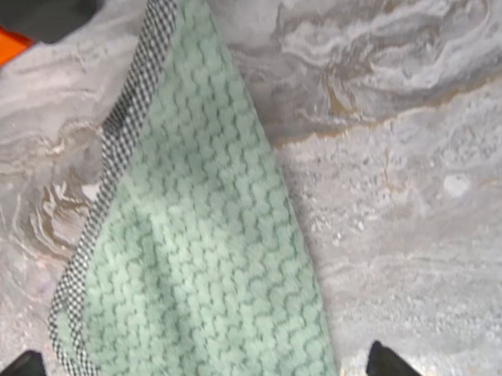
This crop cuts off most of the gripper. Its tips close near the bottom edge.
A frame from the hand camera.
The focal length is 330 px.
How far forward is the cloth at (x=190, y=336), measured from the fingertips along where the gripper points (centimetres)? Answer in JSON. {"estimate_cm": 5.9}
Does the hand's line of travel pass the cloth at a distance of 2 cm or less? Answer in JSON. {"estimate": false}
